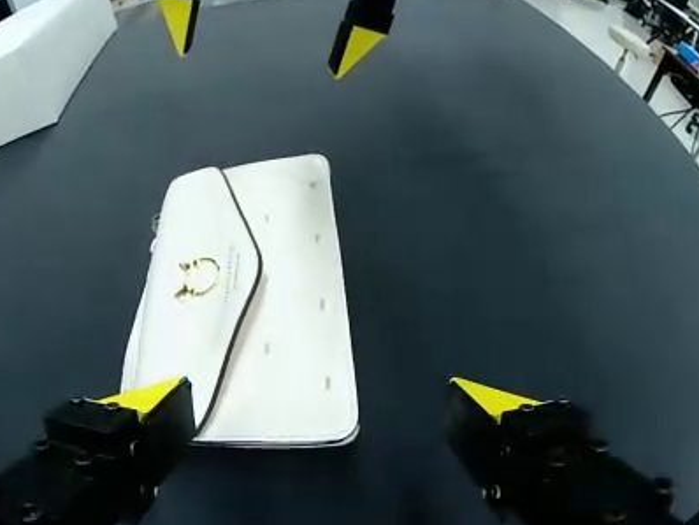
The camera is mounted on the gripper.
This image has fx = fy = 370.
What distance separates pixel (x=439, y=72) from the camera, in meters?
Estimated at 0.455 m.

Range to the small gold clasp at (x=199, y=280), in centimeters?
21.4 cm or so.

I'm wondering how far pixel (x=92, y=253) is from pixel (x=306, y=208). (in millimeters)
About 216 mm.

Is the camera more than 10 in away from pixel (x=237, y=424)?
No

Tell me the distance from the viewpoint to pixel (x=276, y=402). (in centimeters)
Pixel (x=276, y=402) sits about 18.0 cm away.

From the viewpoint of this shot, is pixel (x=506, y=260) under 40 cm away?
Yes

